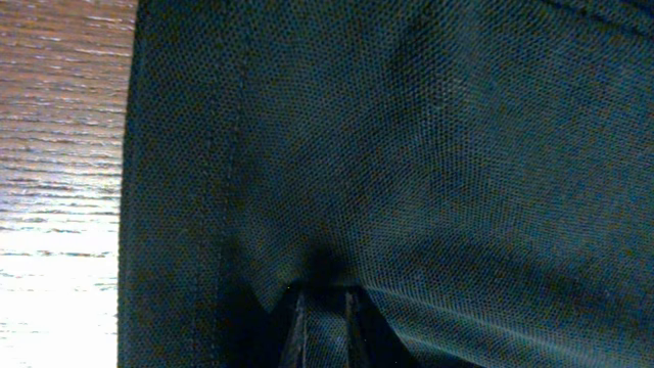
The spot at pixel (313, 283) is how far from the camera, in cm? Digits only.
9.2
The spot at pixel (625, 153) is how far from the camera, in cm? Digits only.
8.7
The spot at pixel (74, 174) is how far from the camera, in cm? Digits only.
7.9
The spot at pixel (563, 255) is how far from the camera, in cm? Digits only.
9.7
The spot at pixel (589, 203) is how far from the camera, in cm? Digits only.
9.2
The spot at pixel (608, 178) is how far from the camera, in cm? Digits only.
8.9
